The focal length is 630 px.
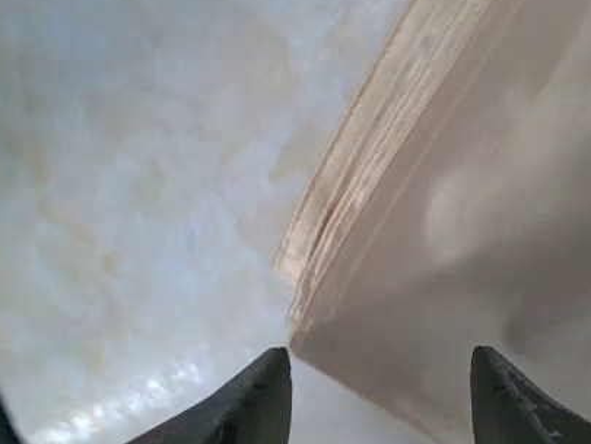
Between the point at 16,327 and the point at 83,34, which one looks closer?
the point at 83,34

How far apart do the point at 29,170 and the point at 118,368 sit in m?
0.070

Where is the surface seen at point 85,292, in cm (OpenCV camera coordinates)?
(-6.7, 2.3, 21.5)

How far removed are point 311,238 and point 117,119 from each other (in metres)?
0.072

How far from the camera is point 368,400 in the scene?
17.2 centimetres

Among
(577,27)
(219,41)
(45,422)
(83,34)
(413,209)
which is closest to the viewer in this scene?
(577,27)

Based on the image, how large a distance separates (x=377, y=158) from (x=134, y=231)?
0.082m

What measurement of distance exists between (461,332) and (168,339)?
0.093 meters

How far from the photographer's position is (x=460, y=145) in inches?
6.08

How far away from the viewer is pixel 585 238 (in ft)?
0.466

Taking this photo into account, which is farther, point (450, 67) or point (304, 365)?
point (304, 365)

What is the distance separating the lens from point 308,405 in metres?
0.181

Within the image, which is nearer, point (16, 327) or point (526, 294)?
point (526, 294)

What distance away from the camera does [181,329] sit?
0.653ft

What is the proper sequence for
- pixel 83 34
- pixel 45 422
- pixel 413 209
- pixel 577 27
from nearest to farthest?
pixel 577 27
pixel 413 209
pixel 83 34
pixel 45 422

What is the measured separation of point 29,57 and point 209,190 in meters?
0.076

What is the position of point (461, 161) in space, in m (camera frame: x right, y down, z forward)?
(0.042, -0.015, 0.155)

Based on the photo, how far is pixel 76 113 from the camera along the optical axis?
210 millimetres

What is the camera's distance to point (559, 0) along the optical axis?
0.142m

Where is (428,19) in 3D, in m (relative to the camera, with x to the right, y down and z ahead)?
(0.033, -0.050, 0.156)

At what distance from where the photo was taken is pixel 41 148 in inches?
8.57

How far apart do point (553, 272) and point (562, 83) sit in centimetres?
4.5

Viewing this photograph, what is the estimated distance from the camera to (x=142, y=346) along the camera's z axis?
0.207m
